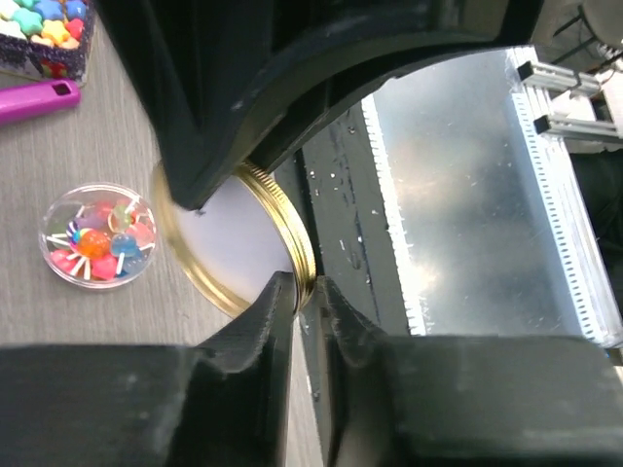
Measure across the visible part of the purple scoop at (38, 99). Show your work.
Physical size ≈ 2.5 cm
Edges: (35, 84), (41, 114)
Size in pixels = √((41 − 35)² + (114 − 84)²) = 31 px
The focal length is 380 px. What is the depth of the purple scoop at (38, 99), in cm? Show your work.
Distance from the camera = focal length × physical size / size in pixels = 380 × 2.5 / 31 = 30.6 cm
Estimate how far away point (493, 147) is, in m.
0.646
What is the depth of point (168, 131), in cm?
12.7
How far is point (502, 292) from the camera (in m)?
0.571
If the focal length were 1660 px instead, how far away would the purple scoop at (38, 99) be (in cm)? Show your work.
Distance from the camera = focal length × physical size / size in pixels = 1660 × 2.5 / 31 = 133.9 cm
